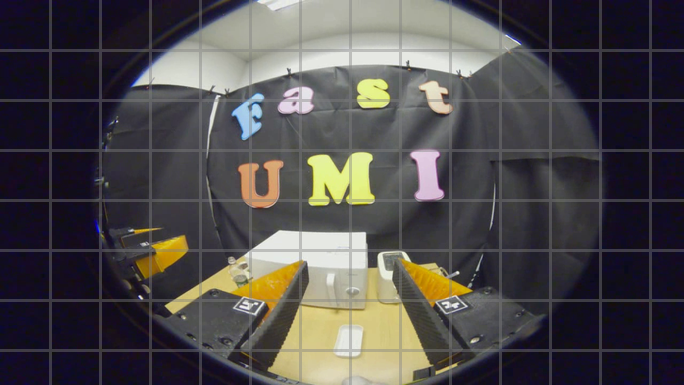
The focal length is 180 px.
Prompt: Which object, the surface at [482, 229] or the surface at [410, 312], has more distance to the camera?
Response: It would be the surface at [482, 229].

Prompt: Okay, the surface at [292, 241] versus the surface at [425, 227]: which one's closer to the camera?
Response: It's the surface at [292, 241].

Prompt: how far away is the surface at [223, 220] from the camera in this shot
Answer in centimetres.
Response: The camera is 98.1 cm from the surface at [223, 220].

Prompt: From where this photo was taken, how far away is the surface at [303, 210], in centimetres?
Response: Somewhere near 94.2 cm.

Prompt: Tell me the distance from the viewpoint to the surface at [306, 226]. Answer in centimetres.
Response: Roughly 94.3 cm from the viewpoint.

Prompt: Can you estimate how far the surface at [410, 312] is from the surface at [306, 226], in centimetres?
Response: Roughly 90.3 cm in a straight line.

